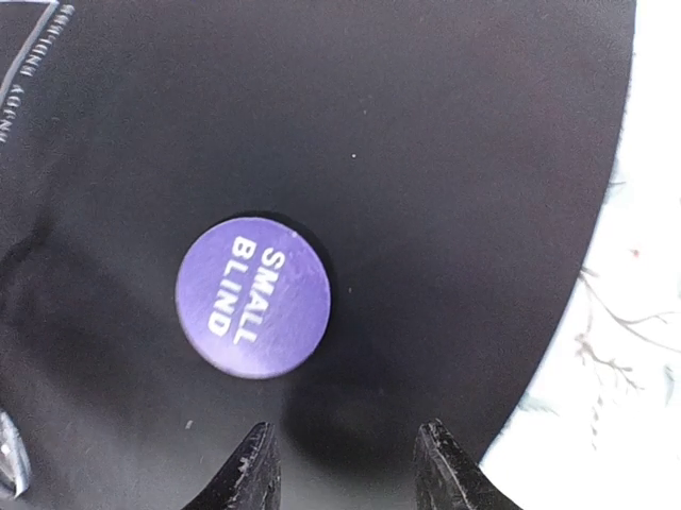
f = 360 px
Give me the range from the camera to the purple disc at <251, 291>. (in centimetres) roughly 10.0 cm
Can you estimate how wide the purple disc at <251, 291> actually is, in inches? roughly 1.8 in
